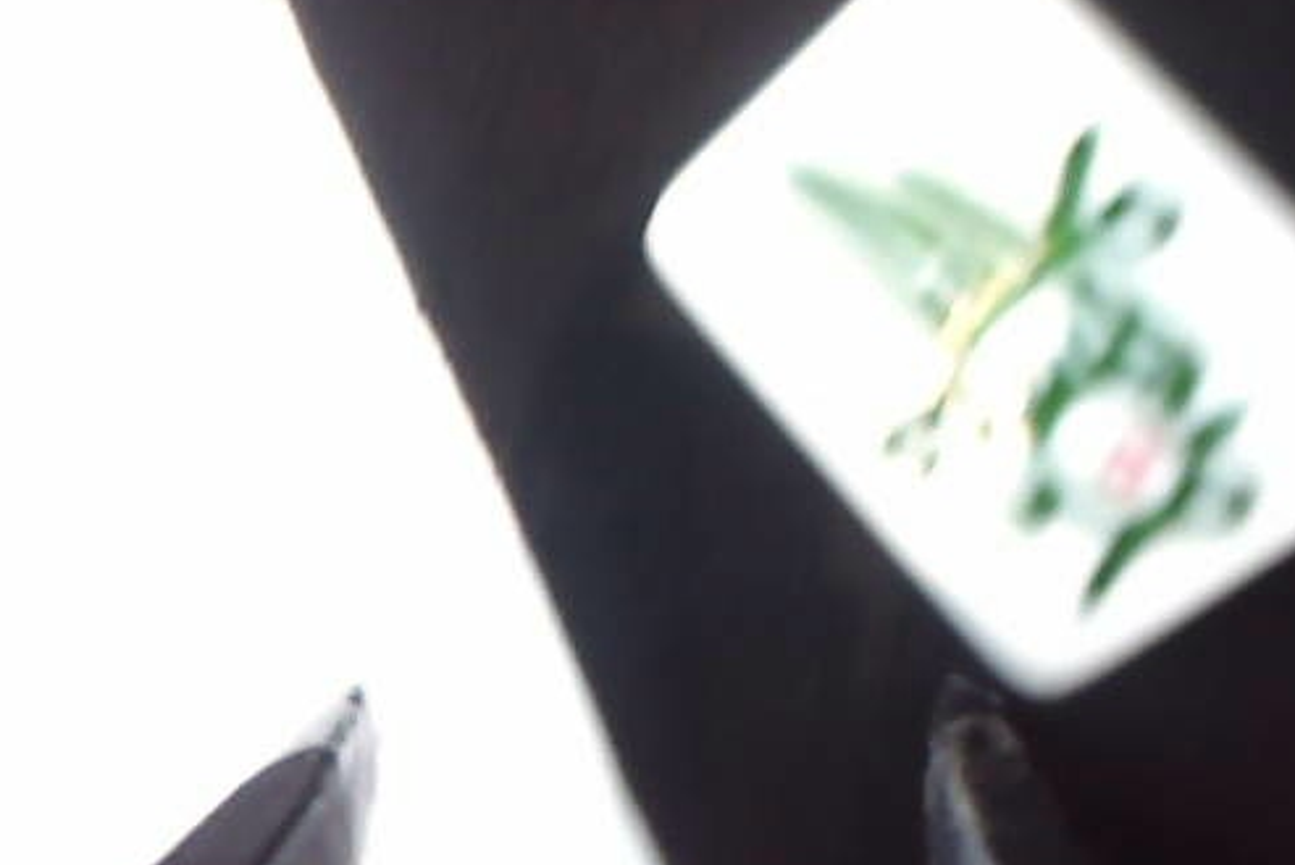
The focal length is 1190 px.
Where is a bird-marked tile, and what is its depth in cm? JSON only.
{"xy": [1052, 301], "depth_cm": 7.2}
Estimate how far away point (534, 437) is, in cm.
11.5
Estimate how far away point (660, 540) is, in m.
0.110
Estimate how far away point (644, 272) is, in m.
0.108
